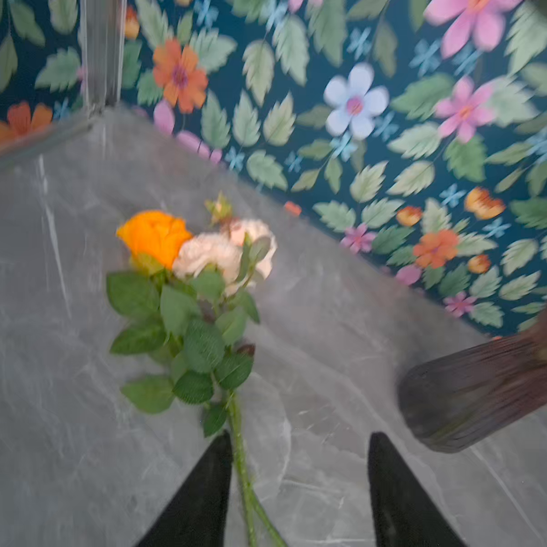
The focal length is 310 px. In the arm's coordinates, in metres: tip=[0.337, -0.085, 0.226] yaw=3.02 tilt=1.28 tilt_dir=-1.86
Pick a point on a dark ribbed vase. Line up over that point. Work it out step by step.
Dark ribbed vase: pixel (464, 394)
Spot straight below the gripper: (168, 531)
Gap right in the picture ≈ 0.267 m
Gap up in the picture ≈ 0.116 m
Picture right, in the arm's axes = (cos(yaw), sin(yaw)) = (cos(3.02), sin(3.02)) = (-0.993, 0.121)
Picture up, in the arm's axes = (-sin(yaw), cos(yaw)) = (-0.121, -0.993)
Move = gap right × picture right + gap up × picture up = 0.267 × (-0.993, 0.121) + 0.116 × (-0.121, -0.993) = (-0.279, -0.083) m
Target = tip + move = (0.337, -0.085) + (-0.279, -0.083) = (0.058, -0.168) m
Length of the move = √((-0.279)² + (-0.083)²) = 0.291 m
Lined up before the move (within 0.02 m)? 0.291 ≥ 0.02, so no
